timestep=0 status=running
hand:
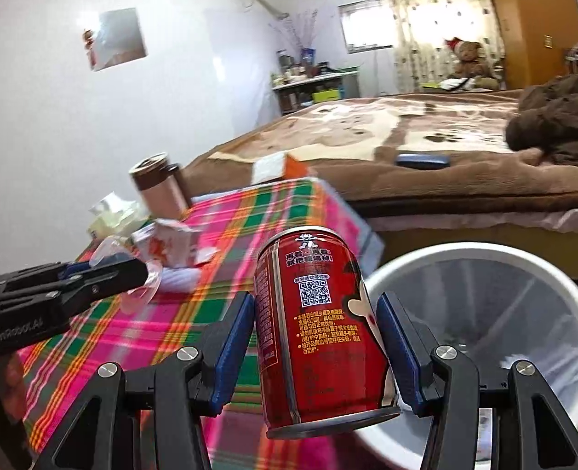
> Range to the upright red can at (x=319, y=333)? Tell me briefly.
That's 89 millimetres.
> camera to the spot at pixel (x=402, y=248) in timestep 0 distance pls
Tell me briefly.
About 597 millimetres.
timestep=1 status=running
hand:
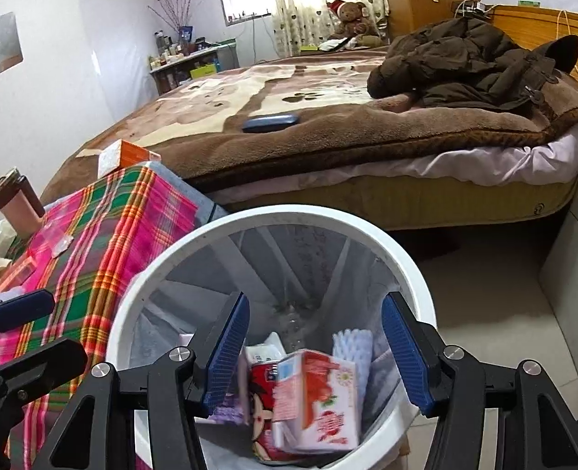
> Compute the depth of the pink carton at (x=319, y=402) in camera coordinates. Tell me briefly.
161 millimetres or so.
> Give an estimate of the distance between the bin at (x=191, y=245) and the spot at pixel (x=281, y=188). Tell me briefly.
Roughly 322 millimetres.
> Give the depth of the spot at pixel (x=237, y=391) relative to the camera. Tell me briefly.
It's 184 millimetres away.
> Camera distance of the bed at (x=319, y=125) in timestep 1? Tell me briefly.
Somewhere near 528 millimetres.
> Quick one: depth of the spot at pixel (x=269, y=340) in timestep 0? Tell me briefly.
That's 95 millimetres.
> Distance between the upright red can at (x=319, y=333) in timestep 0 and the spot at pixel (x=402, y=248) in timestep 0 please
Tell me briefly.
The distance is about 564 millimetres.
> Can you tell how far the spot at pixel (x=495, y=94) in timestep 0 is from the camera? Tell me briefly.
It's roughly 1257 millimetres from the lens.
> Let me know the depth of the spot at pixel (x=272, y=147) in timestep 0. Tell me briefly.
I'd say 1053 millimetres.
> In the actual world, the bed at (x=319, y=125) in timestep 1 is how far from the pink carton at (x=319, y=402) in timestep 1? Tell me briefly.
Looks like 491 millimetres.
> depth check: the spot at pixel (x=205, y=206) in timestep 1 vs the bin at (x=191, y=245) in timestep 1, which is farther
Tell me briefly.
The more distant is the spot at pixel (x=205, y=206) in timestep 1.
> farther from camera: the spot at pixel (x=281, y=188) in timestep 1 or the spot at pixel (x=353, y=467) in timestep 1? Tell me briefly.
It's the spot at pixel (x=281, y=188) in timestep 1.
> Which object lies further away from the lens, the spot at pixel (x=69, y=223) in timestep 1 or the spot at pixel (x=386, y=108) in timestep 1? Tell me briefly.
the spot at pixel (x=386, y=108) in timestep 1
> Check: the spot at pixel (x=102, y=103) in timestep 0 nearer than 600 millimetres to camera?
no
